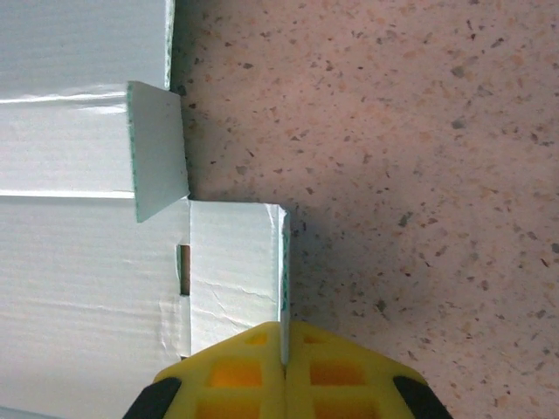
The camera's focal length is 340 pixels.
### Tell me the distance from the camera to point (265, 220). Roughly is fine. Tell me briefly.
Somewhere near 13 centimetres.

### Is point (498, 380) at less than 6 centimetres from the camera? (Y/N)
N.

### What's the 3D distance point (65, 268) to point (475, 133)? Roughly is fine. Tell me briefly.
roughly 17 centimetres

